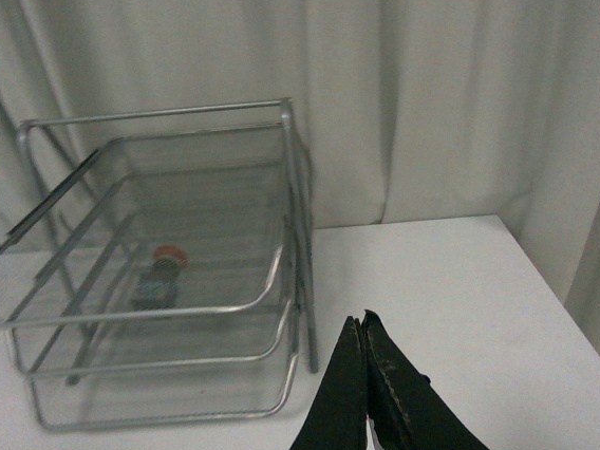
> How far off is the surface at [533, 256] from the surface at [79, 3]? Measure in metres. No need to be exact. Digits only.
0.70
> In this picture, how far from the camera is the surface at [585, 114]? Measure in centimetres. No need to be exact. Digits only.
52
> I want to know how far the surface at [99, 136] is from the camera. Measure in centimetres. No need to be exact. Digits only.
56
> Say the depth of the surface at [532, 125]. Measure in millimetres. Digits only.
585
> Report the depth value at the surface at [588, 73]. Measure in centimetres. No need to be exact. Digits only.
50
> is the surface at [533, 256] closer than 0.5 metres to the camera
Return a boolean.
False
